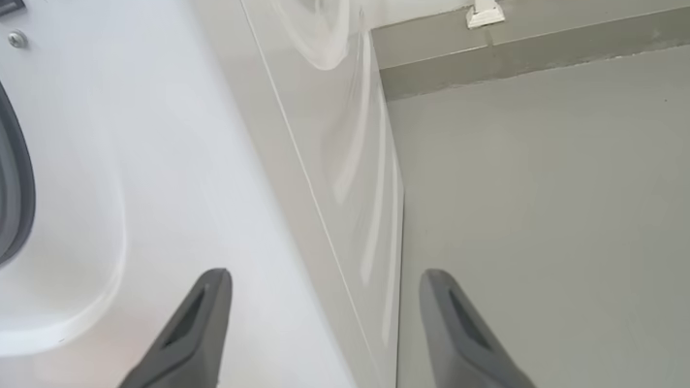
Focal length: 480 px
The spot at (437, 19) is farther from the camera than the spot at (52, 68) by 0.917 m.
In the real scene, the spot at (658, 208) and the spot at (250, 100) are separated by 0.580 m, point to point.
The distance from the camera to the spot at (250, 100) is 0.226 m.
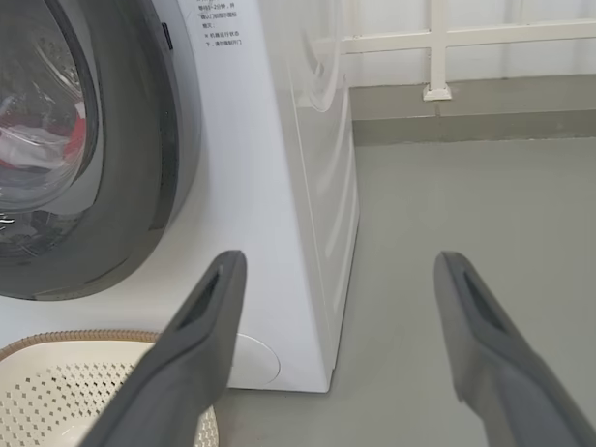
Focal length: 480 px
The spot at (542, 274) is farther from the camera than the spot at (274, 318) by 0.206 m.
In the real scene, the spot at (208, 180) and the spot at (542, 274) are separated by 0.564 m, point to point.
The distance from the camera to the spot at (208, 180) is 0.436 m.
